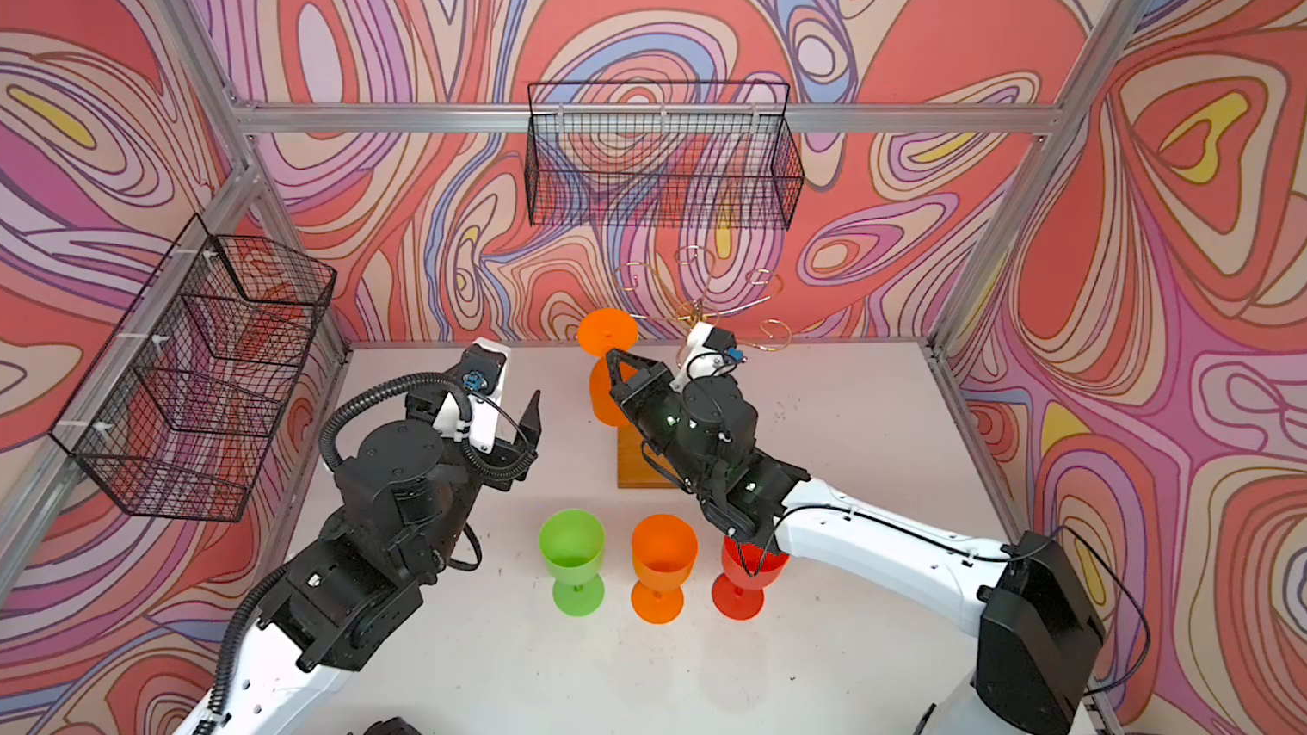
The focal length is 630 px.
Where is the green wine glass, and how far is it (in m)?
(573, 540), 0.839 m
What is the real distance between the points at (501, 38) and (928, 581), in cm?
84.8
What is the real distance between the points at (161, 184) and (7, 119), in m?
0.199
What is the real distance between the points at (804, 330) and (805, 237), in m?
0.216
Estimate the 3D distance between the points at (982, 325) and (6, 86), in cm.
138.1
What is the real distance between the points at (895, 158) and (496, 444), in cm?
84.9
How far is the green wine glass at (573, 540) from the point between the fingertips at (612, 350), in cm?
26.4
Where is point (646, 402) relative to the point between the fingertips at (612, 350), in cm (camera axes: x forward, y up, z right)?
-7.9, -6.2, 3.7
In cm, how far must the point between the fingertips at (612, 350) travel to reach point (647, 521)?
22.3
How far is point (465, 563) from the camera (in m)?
0.537
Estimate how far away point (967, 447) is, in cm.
109.4
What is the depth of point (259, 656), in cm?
41.8
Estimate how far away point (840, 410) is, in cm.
114.3
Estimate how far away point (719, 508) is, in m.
0.600
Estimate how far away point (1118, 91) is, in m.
0.859
